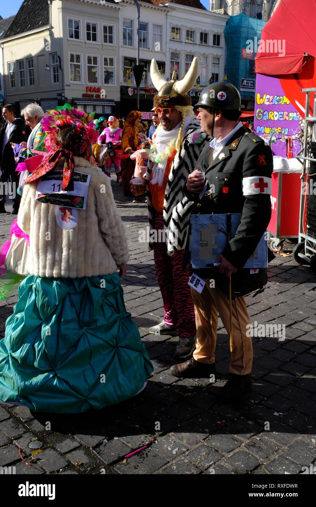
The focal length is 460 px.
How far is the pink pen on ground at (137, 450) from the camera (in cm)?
263.5
